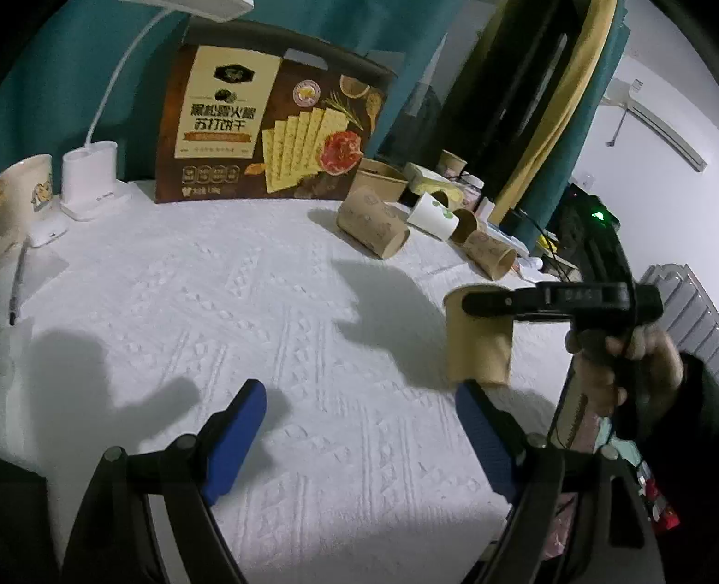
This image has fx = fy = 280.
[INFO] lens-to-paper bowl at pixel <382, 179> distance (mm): 543
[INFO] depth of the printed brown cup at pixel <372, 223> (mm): 368
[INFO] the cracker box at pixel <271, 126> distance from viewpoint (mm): 335
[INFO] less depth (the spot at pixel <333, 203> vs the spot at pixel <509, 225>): spot at pixel <333, 203>
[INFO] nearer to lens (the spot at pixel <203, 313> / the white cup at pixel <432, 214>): spot at pixel <203, 313>
